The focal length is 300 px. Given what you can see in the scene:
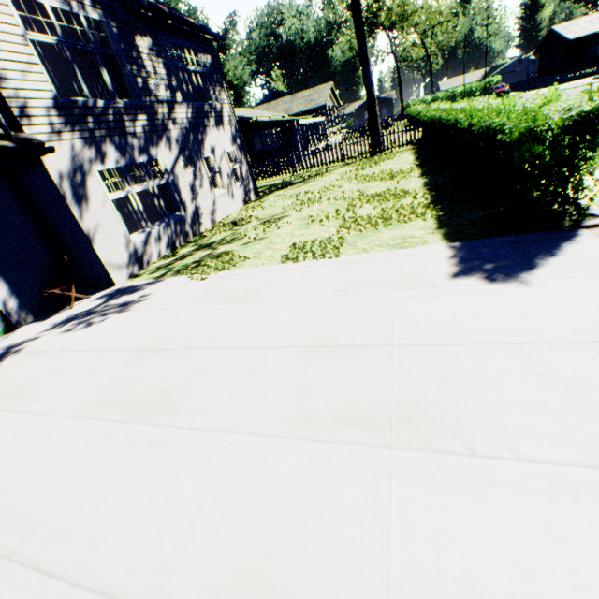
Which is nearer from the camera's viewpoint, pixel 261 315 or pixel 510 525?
pixel 510 525

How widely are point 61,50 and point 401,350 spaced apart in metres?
10.6

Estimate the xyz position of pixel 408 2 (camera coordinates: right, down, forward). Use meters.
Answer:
(16.75, -45.64, 46.00)

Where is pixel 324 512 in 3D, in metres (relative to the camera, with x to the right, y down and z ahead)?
(0.17, 1.48, 2.09)

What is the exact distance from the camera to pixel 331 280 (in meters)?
5.21

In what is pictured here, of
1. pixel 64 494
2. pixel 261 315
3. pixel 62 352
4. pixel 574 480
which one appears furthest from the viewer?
pixel 62 352

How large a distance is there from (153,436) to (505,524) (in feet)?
9.93

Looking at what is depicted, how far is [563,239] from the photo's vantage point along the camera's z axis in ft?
14.8

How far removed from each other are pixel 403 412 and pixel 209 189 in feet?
39.3

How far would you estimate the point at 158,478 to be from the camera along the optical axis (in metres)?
2.63

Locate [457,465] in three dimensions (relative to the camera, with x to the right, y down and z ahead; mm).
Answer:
(1127, 1187, 2141)

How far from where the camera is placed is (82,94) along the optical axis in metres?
7.88

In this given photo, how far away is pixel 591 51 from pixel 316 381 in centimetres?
7018

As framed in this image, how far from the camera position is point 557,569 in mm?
1582

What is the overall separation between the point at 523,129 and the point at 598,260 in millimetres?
2233

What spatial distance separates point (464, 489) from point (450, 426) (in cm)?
49

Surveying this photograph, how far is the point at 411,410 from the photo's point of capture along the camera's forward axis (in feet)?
8.59

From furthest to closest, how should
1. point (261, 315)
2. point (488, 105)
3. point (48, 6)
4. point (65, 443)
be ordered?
point (488, 105) > point (48, 6) > point (261, 315) > point (65, 443)

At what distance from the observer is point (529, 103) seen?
582cm

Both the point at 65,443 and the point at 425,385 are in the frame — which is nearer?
the point at 425,385

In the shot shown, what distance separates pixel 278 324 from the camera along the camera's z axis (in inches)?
173

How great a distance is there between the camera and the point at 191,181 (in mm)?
11234
